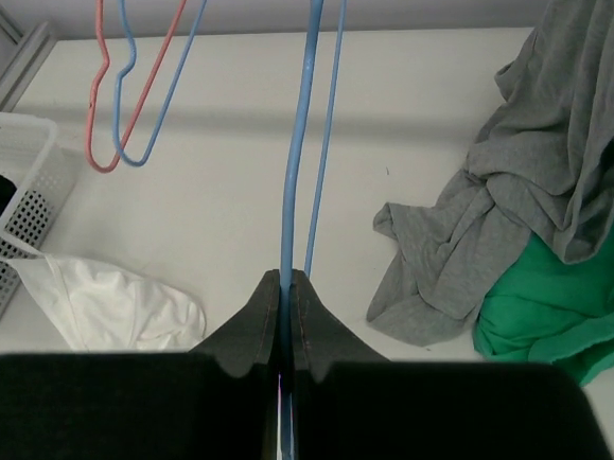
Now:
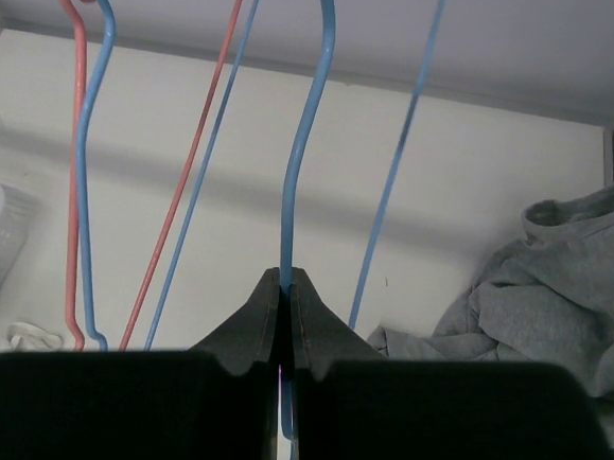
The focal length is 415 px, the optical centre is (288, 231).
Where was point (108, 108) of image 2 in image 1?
[141, 81]
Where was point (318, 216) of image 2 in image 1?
[322, 130]
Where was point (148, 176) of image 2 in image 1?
[175, 123]
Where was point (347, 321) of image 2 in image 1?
[354, 206]
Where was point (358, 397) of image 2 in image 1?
on the gripper
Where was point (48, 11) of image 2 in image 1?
[91, 18]
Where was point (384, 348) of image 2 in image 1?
[389, 219]
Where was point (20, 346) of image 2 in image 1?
[72, 262]
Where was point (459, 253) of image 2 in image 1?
[453, 140]
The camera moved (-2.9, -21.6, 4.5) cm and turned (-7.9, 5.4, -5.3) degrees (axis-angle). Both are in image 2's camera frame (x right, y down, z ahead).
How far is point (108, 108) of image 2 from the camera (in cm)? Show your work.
In image 1: (141, 81)
Lens distortion: small
Without the rotation = (141, 81) rotated by (7.9, -5.4, 5.3) degrees = (103, -12)
Shift in y = -12 - 108 = -120 px
Pixels from centre = -12 - 231 = -243 px
Depth = (focal length × move down - pixels from centre × move ahead) / shift = (415 × (-21.6) - (-243) × 4.5) / (-120) = (-8964 - (-1093.5)) / (-120) = -7870.5 / (-120) = 65.6 cm
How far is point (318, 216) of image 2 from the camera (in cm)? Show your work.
In image 1: (322, 130)
Lens distortion: small
Without the rotation = (322, 130) rotated by (7.9, -5.4, 5.3) degrees = (296, 69)
Shift in y = 69 - 216 = -147 px
Pixels from centre = 69 - 231 = -162 px
Depth = (focal length × move down - pixels from centre × move ahead) / shift = (415 × (-21.6) - (-162) × 4.5) / (-147) = (-8964 - (-729)) / (-147) = -8235 / (-147) = 56.0 cm
